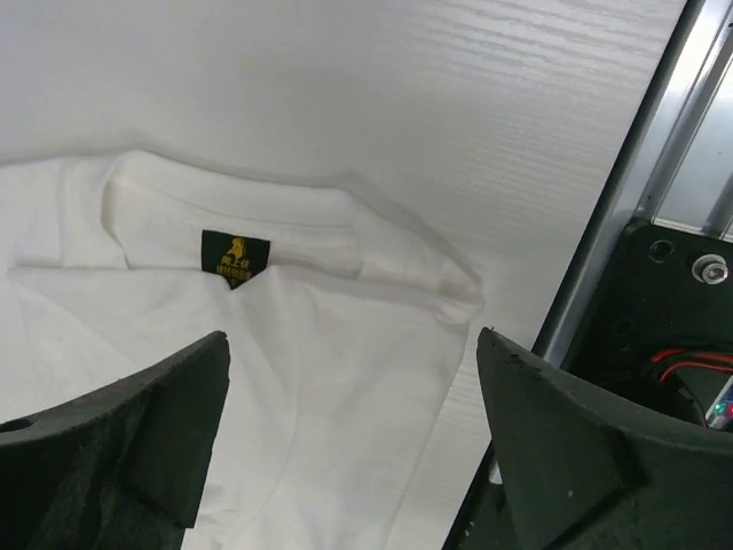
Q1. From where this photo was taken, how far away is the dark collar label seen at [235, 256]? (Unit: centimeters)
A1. 24.8 centimeters.

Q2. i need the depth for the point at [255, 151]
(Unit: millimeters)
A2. 223 millimeters.

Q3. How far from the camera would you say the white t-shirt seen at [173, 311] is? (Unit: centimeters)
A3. 26.9 centimeters.

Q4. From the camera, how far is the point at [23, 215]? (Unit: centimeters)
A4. 26.7 centimeters.

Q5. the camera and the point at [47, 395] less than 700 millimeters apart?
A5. Yes.

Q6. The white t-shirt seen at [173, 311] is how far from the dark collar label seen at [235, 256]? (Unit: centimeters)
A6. 5.8 centimeters.

